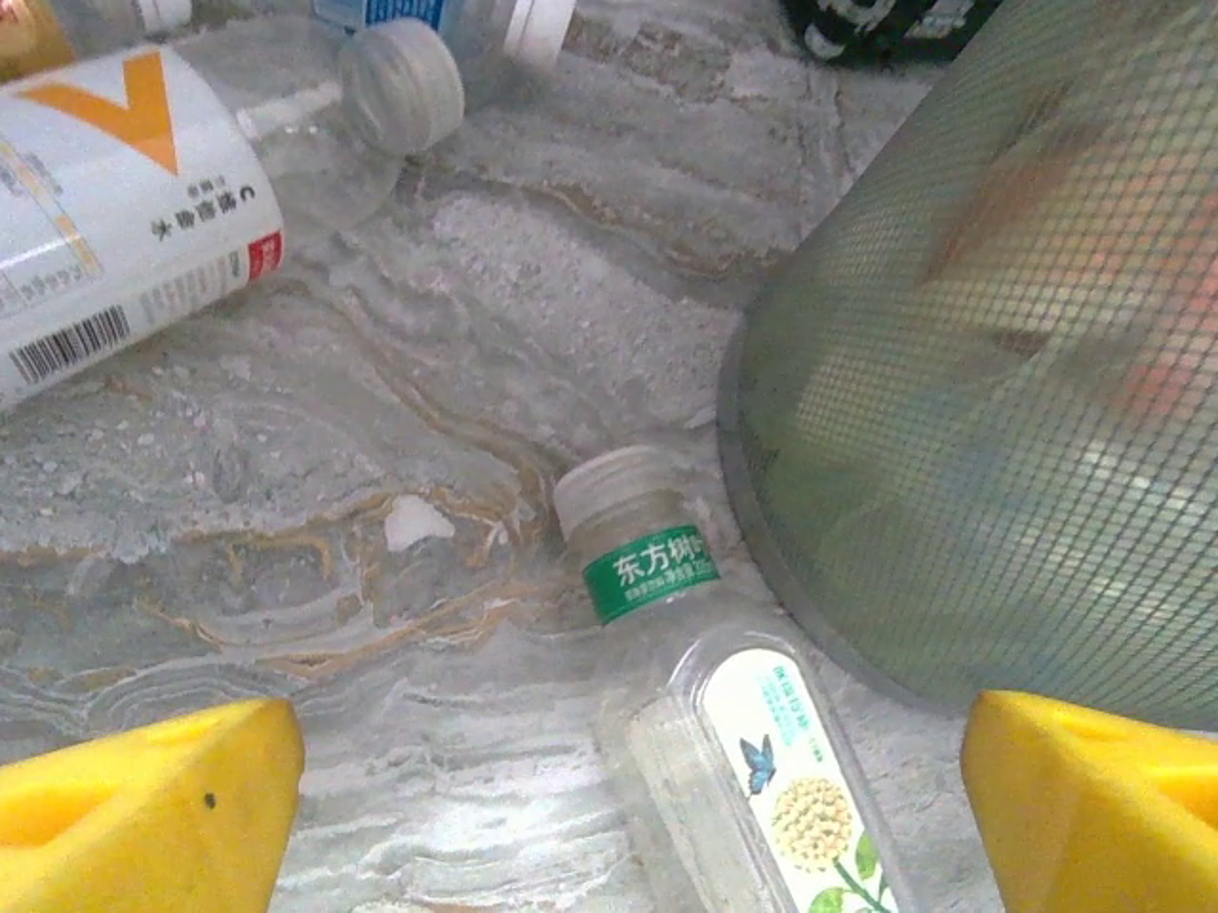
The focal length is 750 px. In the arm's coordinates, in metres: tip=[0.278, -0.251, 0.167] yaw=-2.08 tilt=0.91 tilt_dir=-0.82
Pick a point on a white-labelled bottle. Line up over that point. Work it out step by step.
White-labelled bottle: pixel (166, 170)
Going straight down, the gripper lands at: (446, 760)
Error right in the picture: about -0.093 m
Error up in the picture: about 0.134 m
Picture right, in the arm's axes = (cos(yaw), sin(yaw)) = (cos(-2.08), sin(-2.08)) = (-0.487, -0.873)
Picture up, in the arm's axes = (-sin(yaw), cos(yaw)) = (0.873, -0.487)
Move = error right * picture right + error up * picture up = -0.093 * (-0.487, -0.873) + 0.134 * (0.873, -0.487) = (0.162, 0.016) m
Goal = tip + move = (0.278, -0.251) + (0.162, 0.016) = (0.440, -0.235) m
Length of the move = sqrt(0.162^2 + 0.016^2) = 0.163 m
Lined up before moving (within 0.02 m)? 0.163 >= 0.02, so no
